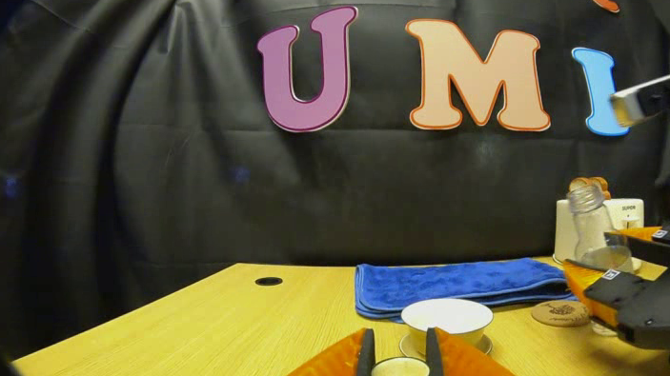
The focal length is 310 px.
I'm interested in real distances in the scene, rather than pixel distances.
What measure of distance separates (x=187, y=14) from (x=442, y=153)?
2.797ft

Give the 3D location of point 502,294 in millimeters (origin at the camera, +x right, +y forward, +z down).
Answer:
(212, 328, 159)

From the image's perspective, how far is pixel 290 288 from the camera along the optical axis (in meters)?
0.509

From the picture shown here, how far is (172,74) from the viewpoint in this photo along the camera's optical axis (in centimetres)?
66.9

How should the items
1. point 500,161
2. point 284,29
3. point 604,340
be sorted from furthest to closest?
point 284,29, point 500,161, point 604,340

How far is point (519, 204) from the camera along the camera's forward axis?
60.1cm

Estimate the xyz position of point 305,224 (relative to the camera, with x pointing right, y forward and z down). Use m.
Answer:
(-0.068, 0.676, 0.091)

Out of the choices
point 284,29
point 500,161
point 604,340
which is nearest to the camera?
point 604,340

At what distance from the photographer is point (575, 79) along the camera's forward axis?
57.3 cm

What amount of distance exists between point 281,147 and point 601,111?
2.709 feet

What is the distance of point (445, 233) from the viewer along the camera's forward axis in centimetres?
63.2

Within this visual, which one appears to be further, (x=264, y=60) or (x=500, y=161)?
(x=264, y=60)

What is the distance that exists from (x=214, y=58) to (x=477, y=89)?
2.204 feet

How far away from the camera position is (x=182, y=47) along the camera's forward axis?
26.75 inches

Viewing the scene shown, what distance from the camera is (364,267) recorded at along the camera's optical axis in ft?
1.569

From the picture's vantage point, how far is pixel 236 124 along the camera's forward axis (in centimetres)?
70.0

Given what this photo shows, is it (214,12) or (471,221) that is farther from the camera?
(214,12)

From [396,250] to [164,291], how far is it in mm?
573

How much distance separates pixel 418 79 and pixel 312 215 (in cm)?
42.4

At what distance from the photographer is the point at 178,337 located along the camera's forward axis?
0.959ft

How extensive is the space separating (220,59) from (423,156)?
0.598 metres

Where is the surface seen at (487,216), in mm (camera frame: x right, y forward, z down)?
(338, 615, 72)

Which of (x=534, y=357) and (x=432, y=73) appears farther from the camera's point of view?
(x=432, y=73)
